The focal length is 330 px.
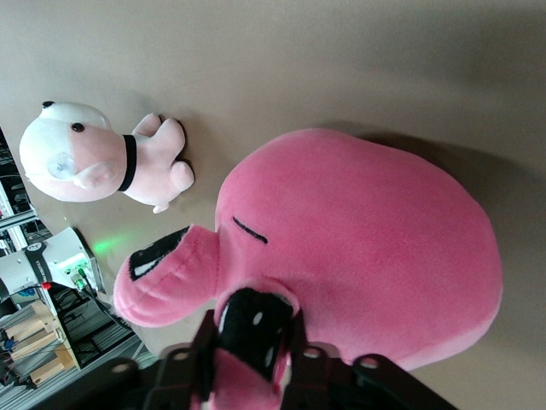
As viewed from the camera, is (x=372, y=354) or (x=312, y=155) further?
(x=312, y=155)

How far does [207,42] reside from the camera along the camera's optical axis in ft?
1.127

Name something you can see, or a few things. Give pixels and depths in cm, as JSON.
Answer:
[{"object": "toy", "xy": [367, 257], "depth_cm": 15.3}]

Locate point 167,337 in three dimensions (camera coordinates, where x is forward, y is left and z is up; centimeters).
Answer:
(81.8, 26.8, -32.7)

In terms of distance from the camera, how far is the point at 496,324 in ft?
0.801

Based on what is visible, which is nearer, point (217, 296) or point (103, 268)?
point (217, 296)

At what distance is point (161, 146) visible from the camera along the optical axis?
16.22 inches

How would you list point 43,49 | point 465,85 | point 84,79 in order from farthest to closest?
point 43,49
point 84,79
point 465,85

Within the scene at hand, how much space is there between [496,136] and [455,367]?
0.200m

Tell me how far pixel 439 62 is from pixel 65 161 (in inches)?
13.71

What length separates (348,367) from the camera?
11.4 cm

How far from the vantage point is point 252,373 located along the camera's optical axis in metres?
0.119

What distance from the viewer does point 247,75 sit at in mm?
322

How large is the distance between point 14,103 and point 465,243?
4.309 ft

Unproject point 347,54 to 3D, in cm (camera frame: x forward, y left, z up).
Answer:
(24.6, -5.4, 11.4)

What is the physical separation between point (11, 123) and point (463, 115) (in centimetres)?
145.6

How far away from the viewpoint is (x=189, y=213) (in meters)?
0.506

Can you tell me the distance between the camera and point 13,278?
36.15 inches
